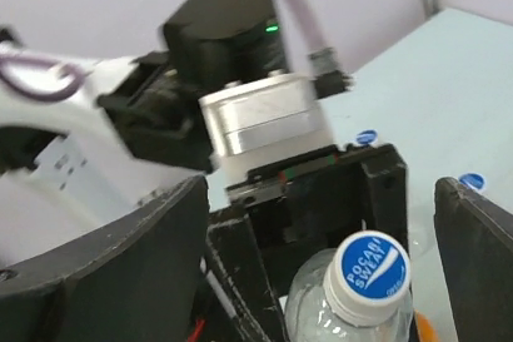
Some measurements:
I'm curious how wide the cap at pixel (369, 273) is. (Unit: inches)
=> 1
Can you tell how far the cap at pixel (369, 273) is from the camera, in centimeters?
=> 18
